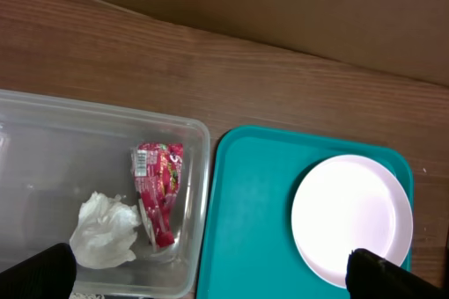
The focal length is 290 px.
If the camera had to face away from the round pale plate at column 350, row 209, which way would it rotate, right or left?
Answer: left
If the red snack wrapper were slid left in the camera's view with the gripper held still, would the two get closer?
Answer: no
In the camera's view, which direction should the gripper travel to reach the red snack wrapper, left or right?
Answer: left
